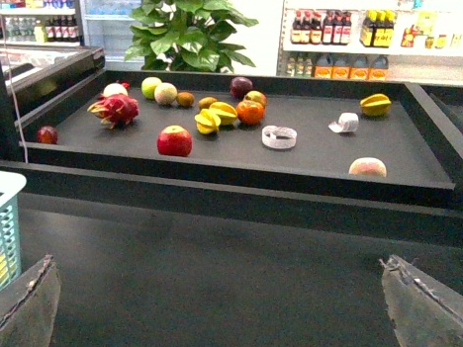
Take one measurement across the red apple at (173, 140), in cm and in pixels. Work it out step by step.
Physical size: about 9.5 cm
Opposite edges: (157, 139), (192, 142)
Size in pixels = sqrt((192 - 157)^2 + (142 - 139)^2) = 35 px
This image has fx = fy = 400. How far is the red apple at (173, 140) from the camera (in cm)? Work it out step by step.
Distance = focal length * physical size / size in pixels = 400 * 9.5 / 35 = 108.6 cm
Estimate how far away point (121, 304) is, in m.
0.639
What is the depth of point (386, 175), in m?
0.981
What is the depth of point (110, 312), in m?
0.627
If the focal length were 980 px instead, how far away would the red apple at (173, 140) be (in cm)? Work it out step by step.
Distance = focal length * physical size / size in pixels = 980 * 9.5 / 35 = 266.0 cm
